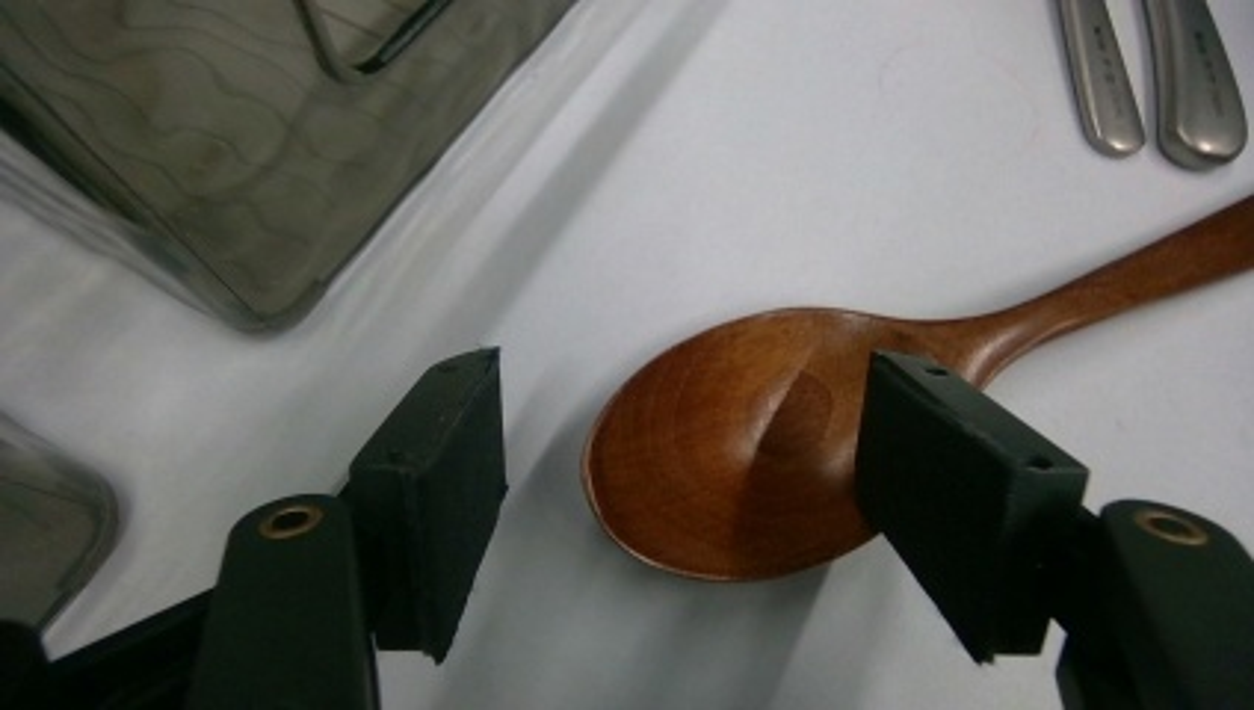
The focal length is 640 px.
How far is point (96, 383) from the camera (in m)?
0.112
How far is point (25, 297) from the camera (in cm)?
11.7
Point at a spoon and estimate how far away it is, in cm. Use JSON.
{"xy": [720, 451], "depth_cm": 9.3}
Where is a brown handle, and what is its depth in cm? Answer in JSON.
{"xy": [1205, 255], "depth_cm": 13.5}
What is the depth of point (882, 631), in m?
0.105
